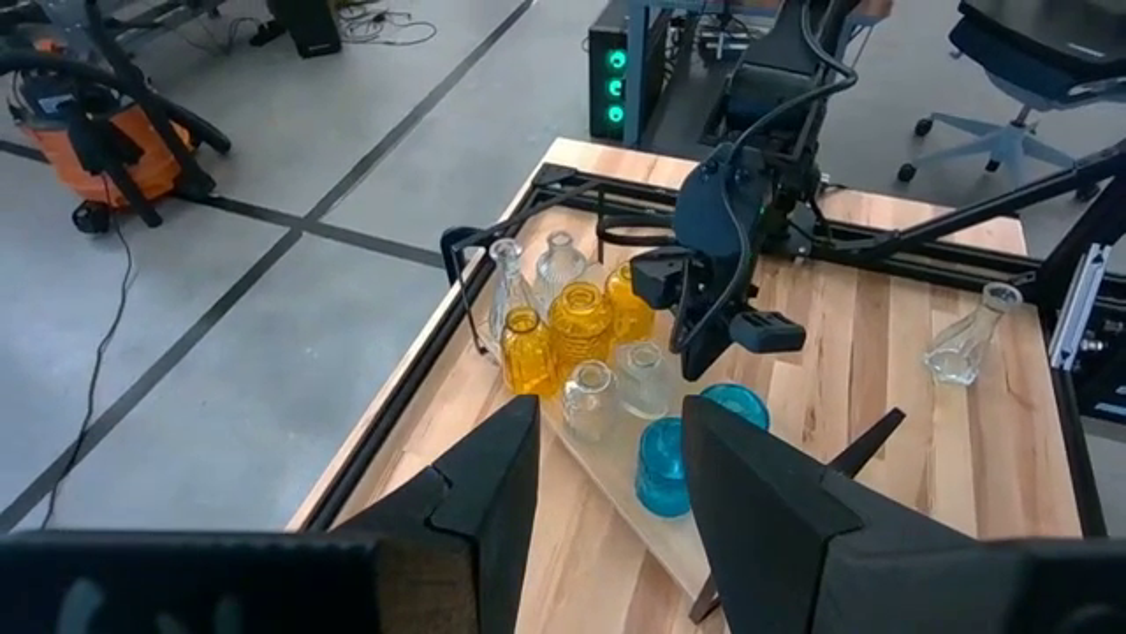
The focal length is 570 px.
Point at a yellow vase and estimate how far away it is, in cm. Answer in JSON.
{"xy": [525, 342], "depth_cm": 58.2}
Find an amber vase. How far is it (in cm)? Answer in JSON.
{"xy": [581, 317], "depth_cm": 59.9}
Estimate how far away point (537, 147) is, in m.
2.601
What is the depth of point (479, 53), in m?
3.262
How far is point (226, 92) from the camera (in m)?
3.039
